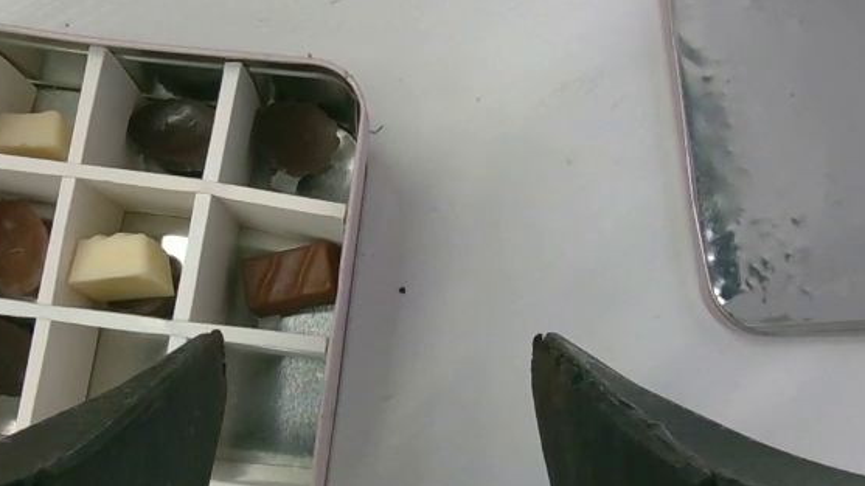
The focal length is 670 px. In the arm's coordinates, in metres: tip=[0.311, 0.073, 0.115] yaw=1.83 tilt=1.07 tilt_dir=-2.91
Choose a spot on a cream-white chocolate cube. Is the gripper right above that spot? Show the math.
Cream-white chocolate cube: at (118, 264)
Spot straight below the gripper: (365, 367)
Error right in the image ≈ -0.079 m
Error up in the image ≈ 0.029 m
Image right, in the arm's axes = (cos(yaw), sin(yaw)) = (cos(1.83), sin(1.83)) = (-0.256, 0.967)
Image up, in the arm's axes = (-sin(yaw), cos(yaw)) = (-0.967, -0.256)
Move = error right × image right + error up × image up = -0.079 × (-0.256, 0.967) + 0.029 × (-0.967, -0.256) = (-0.008, -0.084) m
New position = tip + move = (0.311, 0.073) + (-0.008, -0.084) = (0.303, -0.011) m
Distance to move = √((-0.008)² + (-0.084)²) = 0.084 m
Lined up (within 0.02 m)? 0.084 ≥ 0.02, so no
